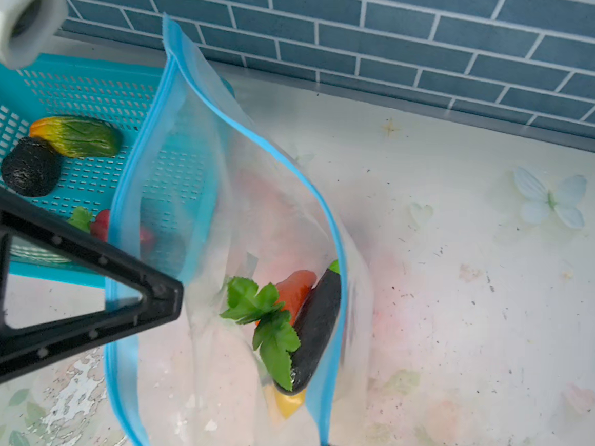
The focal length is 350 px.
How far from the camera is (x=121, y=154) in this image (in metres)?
0.559

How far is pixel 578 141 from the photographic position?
52.5cm

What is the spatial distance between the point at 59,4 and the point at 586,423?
580 mm

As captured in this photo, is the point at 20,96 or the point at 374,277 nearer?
the point at 374,277

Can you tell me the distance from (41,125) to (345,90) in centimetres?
44.7

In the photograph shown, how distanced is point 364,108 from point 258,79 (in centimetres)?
17.5

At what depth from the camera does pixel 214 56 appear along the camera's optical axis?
62.8 centimetres

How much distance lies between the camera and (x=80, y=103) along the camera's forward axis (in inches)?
21.08

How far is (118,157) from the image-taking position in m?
0.557

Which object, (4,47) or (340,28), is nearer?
(4,47)

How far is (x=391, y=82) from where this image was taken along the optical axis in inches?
22.04

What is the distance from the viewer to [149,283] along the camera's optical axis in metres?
0.143

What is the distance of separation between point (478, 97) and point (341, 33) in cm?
22.4

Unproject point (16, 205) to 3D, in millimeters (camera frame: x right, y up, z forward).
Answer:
(-82, 4, 109)

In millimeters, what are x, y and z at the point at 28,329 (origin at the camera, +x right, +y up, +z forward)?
(-89, -34, 117)

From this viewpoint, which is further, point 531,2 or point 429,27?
point 429,27

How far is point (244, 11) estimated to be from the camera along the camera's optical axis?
1.748ft

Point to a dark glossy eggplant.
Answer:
(318, 329)
